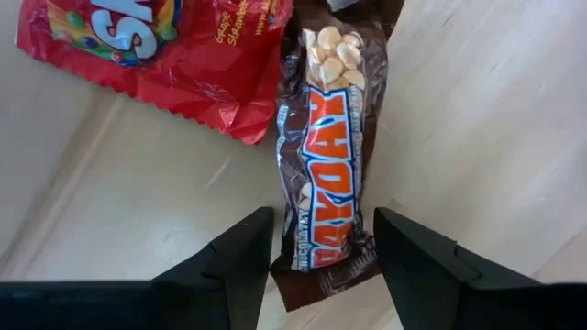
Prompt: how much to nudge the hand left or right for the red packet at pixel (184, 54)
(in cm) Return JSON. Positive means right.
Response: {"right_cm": -3.8}

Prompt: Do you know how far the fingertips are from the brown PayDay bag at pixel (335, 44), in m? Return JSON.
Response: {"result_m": 0.062}

